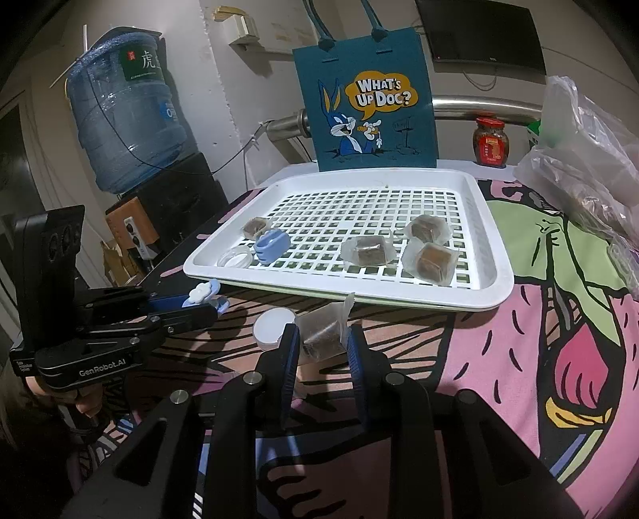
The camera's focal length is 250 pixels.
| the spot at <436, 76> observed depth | 101 cm |
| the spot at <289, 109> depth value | 66 cm |
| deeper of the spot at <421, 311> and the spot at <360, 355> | the spot at <421, 311> |
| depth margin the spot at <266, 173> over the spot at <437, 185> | 31 cm |
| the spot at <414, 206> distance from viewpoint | 28 cm |
